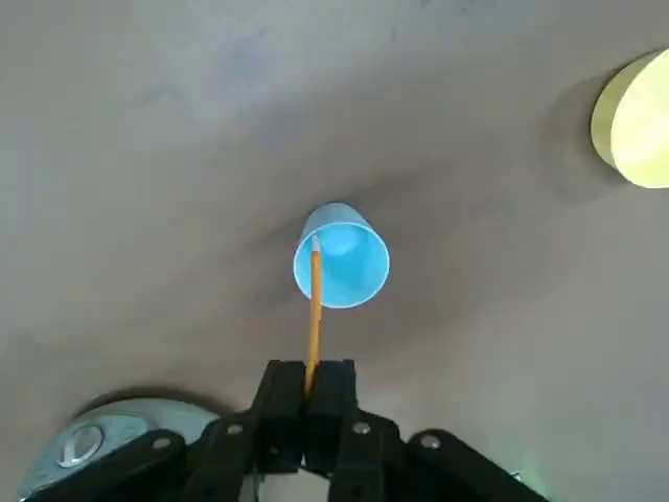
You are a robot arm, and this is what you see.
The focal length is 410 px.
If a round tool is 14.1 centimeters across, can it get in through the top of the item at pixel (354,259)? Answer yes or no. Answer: No.
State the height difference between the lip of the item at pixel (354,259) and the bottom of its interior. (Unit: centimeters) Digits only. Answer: 7.5
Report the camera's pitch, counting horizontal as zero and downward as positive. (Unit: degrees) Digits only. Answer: 66
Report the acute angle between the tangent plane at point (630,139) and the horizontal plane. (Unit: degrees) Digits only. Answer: 3
